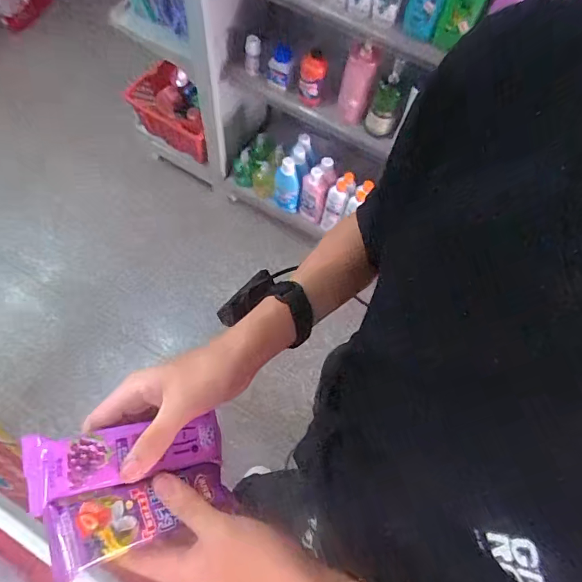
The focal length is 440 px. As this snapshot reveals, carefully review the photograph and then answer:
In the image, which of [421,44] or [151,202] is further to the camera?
[151,202]

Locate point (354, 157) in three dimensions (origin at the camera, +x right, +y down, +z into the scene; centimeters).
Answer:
(24.1, -50.6, 167.9)

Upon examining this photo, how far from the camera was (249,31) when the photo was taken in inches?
52.81

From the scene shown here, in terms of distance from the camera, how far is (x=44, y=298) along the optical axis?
5.494 ft

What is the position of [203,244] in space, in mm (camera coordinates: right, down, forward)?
(-352, -189, 1800)

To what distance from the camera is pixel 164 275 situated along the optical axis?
1.741 m

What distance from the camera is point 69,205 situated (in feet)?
6.036

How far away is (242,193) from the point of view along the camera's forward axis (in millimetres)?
1853

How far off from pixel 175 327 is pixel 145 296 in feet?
0.547

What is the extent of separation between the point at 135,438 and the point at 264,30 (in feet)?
4.494

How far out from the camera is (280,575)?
322 millimetres

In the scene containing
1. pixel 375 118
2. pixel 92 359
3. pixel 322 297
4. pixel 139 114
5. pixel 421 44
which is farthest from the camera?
pixel 139 114

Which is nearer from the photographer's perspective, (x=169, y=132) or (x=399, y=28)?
(x=399, y=28)

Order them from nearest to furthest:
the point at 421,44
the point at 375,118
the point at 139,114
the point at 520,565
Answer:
the point at 520,565 → the point at 421,44 → the point at 375,118 → the point at 139,114

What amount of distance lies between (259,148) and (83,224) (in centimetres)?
82.9

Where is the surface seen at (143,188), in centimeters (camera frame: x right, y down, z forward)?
(-62.8, -43.6, 189.2)

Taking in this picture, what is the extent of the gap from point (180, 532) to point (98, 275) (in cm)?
155.0

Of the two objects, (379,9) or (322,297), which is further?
(379,9)

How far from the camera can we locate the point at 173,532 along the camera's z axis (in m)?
0.327

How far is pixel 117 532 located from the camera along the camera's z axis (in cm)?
30.3

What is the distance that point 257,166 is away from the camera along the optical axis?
1.684 meters

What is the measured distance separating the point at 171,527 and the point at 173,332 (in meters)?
1.400

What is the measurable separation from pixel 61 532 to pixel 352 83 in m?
1.277
